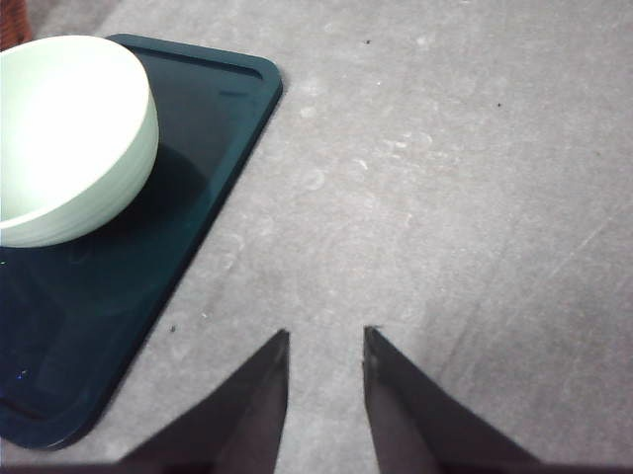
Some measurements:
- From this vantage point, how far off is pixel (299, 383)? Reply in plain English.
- Estimated at 21.5 cm.
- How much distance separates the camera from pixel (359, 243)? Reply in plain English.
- The depth is 24.8 cm.
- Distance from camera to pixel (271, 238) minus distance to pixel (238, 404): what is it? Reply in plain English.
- 17.1 cm.
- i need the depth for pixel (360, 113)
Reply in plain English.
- I'd say 29.4 cm.
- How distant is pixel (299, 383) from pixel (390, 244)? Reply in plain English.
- Roughly 8.8 cm in a straight line.
